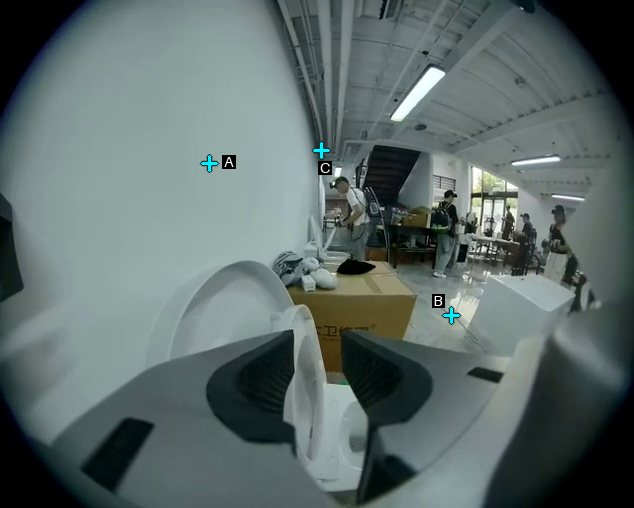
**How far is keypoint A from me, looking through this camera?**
Approximately 34 cm.

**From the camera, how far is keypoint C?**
Approximately 341 cm.

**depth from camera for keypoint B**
Approximately 141 cm.

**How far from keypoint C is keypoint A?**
Approximately 395 cm.

